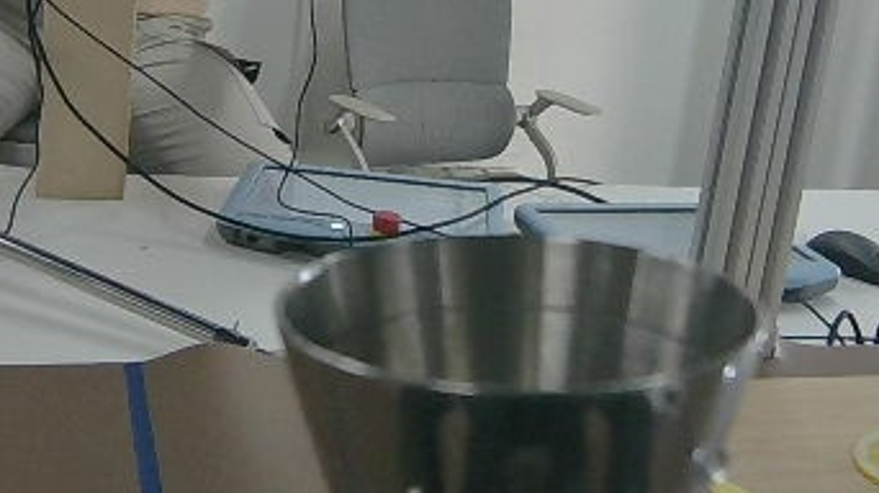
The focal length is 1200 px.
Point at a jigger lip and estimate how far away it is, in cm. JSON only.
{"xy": [728, 358], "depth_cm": 22.7}
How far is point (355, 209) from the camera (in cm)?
126.6
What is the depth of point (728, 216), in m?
0.789
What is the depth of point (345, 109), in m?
2.375
